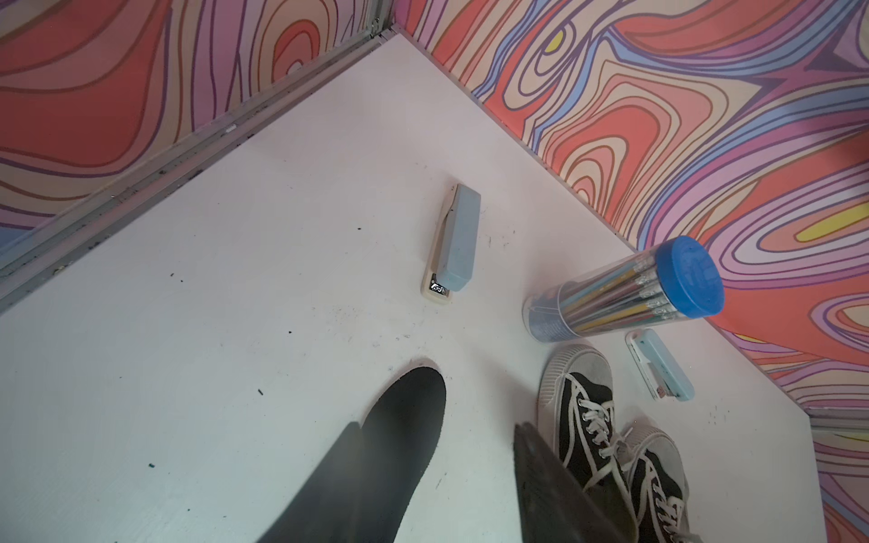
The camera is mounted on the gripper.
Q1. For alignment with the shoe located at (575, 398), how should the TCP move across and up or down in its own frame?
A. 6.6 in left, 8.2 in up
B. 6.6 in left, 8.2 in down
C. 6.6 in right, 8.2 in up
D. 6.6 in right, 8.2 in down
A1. D. 6.6 in right, 8.2 in down

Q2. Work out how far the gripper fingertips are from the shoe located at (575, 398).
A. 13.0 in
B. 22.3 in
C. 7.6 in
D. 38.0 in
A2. A. 13.0 in

